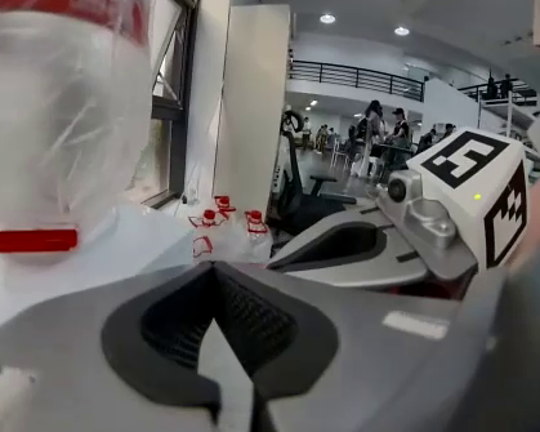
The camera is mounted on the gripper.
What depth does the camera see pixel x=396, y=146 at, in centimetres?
It's 359.0 cm away.
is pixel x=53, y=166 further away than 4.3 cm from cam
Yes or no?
yes
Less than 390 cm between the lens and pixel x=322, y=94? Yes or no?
no
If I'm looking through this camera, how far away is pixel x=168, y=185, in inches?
Approximately 53.7 in.
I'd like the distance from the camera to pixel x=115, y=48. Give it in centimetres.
8.8 cm, roughly.
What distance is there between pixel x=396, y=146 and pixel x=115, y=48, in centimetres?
455.1 cm or so.
